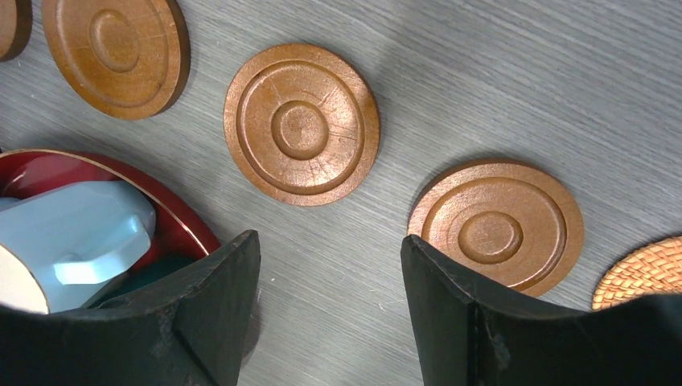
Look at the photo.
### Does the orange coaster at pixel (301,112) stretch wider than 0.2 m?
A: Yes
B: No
B

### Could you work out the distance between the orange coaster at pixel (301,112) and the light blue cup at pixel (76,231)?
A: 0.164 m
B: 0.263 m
A

